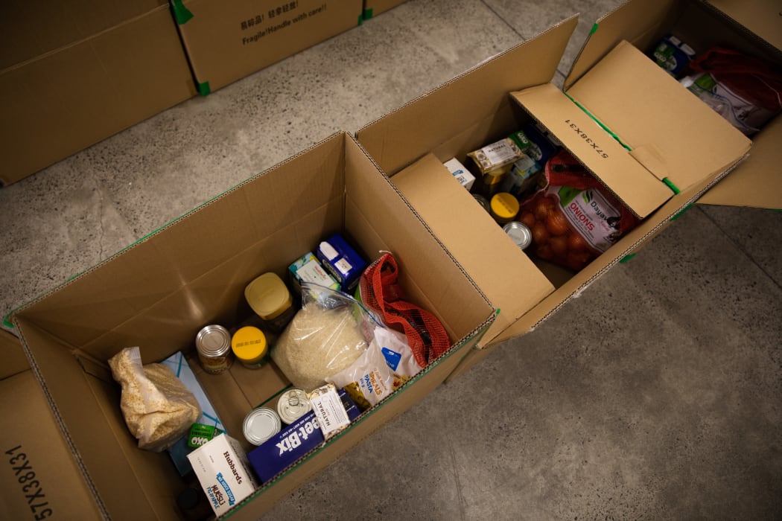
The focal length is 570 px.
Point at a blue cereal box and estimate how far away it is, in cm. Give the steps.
Position in the image: (293, 442)
Endpoints: (253, 470), (352, 400)
Apparent size = sqrt((352 - 253)**2 + (470 - 400)**2) = 121 px
Real size ~ 22.4 cm
Depth = focal length * real size / apparent size = 570 * 22.4 / 121 = 105.5 cm
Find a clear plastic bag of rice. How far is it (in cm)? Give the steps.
Position in the image: (322, 336)
Endpoints: (287, 379), (354, 298)
Apparent size = sqrt((354 - 287)**2 + (379 - 298)**2) = 105 px
Real size ~ 21.7 cm
Depth = focal length * real size / apparent size = 570 * 21.7 / 105 = 117.8 cm
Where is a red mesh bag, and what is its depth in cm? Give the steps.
Position in the image: (402, 311)
Endpoints: (368, 268), (439, 356)
Apparent size = sqrt((439 - 368)**2 + (356 - 268)**2) = 113 px
Real size ~ 22.3 cm
Depth = focal length * real size / apparent size = 570 * 22.3 / 113 = 112.5 cm
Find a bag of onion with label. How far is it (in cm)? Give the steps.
Position in the image: (573, 215)
Endpoints: (547, 163), (595, 257)
Apparent size = sqrt((595 - 547)**2 + (257 - 163)**2) = 106 px
Real size ~ 25.0 cm
Depth = focal length * real size / apparent size = 570 * 25.0 / 106 = 134.4 cm
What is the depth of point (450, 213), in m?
1.235
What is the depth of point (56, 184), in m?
1.600
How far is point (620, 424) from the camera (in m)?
1.469
